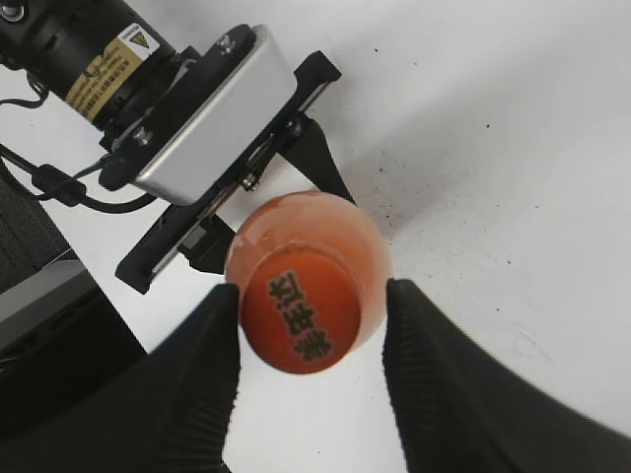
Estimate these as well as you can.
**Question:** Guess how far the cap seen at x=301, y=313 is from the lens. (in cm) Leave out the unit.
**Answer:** 11.4

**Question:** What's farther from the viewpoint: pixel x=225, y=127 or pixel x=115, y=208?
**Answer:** pixel x=115, y=208

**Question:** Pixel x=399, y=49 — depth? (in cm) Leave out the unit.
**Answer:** 35.4

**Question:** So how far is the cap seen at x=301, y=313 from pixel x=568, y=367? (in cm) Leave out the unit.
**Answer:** 32.2

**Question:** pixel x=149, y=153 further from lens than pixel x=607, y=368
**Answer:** No.

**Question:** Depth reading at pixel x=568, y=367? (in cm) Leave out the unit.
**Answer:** 36.0

